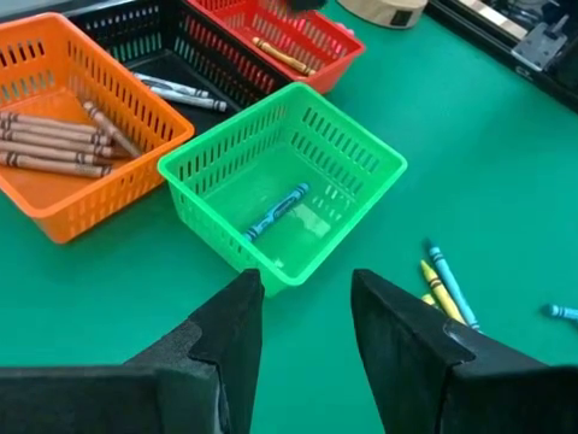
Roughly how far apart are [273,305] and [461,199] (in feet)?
0.747

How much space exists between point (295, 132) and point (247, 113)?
2.79 inches

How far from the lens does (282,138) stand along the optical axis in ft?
1.135

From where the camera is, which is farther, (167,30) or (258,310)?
(167,30)

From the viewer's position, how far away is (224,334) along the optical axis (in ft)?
0.224

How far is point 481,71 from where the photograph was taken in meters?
0.555

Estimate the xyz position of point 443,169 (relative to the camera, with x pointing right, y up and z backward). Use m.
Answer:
(0.156, 0.048, -0.404)

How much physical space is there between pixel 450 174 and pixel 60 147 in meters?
0.353

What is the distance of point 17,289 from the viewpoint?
222 millimetres

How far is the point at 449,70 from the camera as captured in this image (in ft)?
1.744

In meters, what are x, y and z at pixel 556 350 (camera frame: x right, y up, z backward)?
(0.211, -0.105, -0.315)

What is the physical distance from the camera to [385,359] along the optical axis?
8.2cm

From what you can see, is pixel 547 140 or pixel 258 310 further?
pixel 547 140

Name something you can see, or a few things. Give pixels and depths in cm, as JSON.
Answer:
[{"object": "orange basket", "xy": [40, 115], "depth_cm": 29.0}, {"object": "green basket", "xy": [285, 181], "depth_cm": 32.8}, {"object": "single blue crayon", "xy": [277, 213], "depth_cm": 29.7}, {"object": "red basket", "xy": [292, 35], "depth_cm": 42.5}, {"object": "black basket", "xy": [165, 72], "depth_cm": 35.8}]

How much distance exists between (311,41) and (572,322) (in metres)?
0.358

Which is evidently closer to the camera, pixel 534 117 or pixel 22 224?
pixel 22 224

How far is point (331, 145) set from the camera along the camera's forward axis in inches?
12.95

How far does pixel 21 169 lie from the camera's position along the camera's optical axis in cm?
26.1
